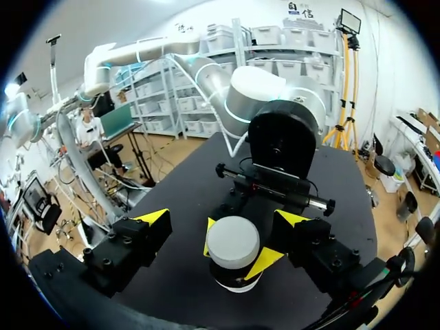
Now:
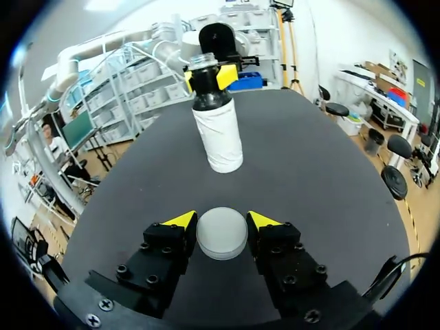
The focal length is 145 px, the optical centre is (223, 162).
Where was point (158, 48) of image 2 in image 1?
[203, 73]
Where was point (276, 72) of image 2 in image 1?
[334, 105]
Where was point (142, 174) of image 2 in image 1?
hidden
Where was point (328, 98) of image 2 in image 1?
[380, 152]
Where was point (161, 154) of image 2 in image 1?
[183, 226]
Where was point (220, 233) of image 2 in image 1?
moved
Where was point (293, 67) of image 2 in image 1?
[352, 103]
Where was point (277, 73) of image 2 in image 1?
[334, 106]
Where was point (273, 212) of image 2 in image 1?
out of view
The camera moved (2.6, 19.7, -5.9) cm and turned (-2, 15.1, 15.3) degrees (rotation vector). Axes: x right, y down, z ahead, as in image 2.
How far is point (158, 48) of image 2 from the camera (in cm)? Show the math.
In image 1: (203, 73)
Lens distortion: too large to triangulate
Depth by eye ≈ 38.2 cm
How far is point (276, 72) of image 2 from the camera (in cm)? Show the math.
In image 1: (334, 105)
Lens distortion: too large to triangulate
Depth by eye ≈ 165.0 cm
